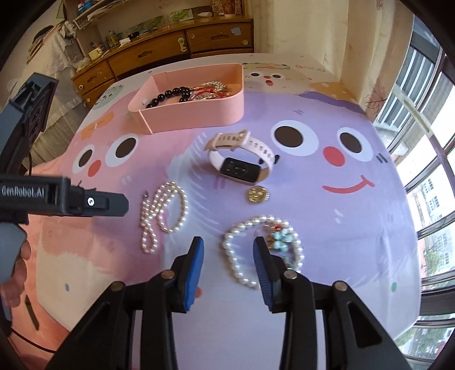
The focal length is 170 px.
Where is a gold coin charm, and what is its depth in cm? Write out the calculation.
Position in the image: (257, 194)
Endpoints: (247, 194), (269, 194)
Span in pixels = 269 - 247 = 22 px
Real span ~ 2.3 cm
Distance from the camera = focal length * real span / span in pixels = 170 * 2.3 / 22 = 17.8 cm
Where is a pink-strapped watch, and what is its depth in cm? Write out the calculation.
Position in the image: (242, 162)
Endpoints: (214, 136), (266, 177)
Span in pixels = sqrt((266 - 214)**2 + (177 - 136)**2) = 66 px
Real span ~ 6.7 cm
Distance from the camera = focal length * real span / span in pixels = 170 * 6.7 / 66 = 17.3 cm
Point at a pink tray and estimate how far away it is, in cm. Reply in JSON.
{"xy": [199, 114], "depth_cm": 21.1}
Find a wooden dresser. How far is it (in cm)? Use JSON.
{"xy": [171, 51], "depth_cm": 66.2}
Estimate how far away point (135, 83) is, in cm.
36.0
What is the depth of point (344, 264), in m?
0.140
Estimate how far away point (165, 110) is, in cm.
20.2
